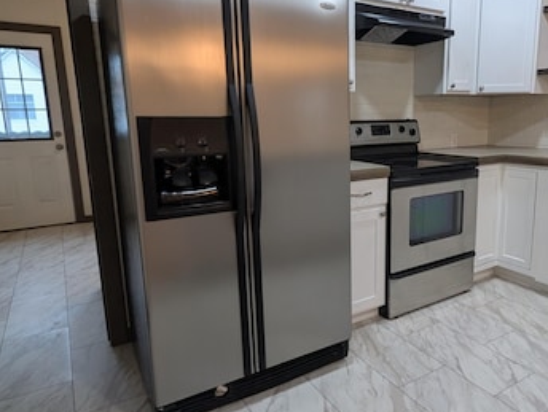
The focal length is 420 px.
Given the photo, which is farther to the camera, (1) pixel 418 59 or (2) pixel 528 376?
(1) pixel 418 59

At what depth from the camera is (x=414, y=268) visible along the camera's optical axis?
2.45m

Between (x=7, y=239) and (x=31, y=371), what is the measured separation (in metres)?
2.95

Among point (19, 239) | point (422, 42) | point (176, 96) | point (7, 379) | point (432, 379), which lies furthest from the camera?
point (19, 239)

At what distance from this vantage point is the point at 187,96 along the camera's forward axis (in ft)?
5.20

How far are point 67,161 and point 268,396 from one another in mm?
4287

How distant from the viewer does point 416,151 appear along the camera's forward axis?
301 cm

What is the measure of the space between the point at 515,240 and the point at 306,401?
1.82m

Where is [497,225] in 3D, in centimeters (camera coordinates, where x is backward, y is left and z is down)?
(-275, -158, 13)

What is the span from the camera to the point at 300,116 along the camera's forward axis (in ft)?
5.73

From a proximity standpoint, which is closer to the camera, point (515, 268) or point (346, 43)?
point (346, 43)

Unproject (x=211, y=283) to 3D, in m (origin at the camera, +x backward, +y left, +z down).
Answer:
(-1.74, 0.23, 0.31)

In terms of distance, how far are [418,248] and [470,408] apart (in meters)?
0.94

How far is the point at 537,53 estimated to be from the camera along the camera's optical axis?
8.68ft

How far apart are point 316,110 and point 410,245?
3.54ft

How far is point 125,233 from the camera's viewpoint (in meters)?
2.24

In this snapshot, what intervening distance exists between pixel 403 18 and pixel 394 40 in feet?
1.02

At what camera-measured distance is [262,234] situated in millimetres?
1785

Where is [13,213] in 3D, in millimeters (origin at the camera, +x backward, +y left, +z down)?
(-5153, 2747, 74)

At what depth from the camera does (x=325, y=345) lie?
79.7 inches

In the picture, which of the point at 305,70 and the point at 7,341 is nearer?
the point at 305,70

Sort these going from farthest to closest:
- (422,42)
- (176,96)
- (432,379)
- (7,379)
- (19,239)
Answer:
(19,239) → (422,42) → (7,379) → (432,379) → (176,96)

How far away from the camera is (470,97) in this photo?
3.33 metres
